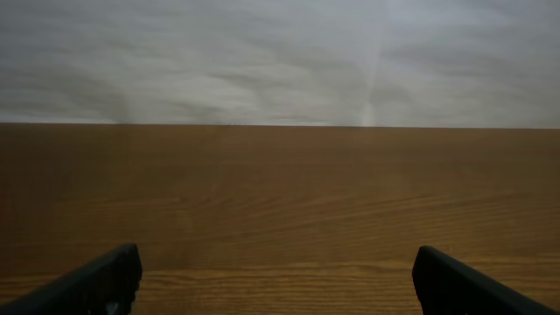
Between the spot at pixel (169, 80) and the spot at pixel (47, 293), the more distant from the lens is the spot at pixel (169, 80).
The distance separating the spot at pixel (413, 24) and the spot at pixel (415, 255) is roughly 455 millimetres.
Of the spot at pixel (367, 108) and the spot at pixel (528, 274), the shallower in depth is the spot at pixel (528, 274).
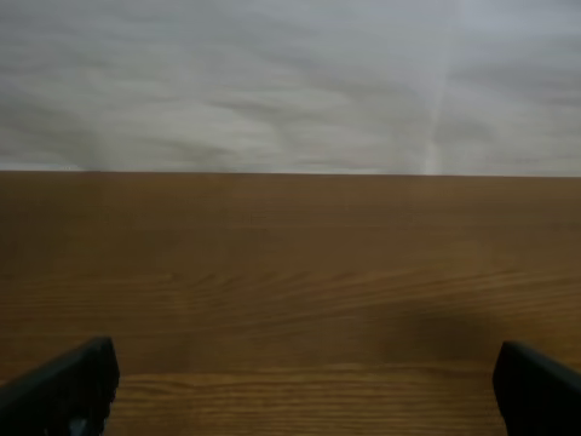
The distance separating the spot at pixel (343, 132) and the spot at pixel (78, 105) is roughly 394 millimetres.
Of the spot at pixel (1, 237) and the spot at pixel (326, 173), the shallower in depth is the spot at pixel (1, 237).
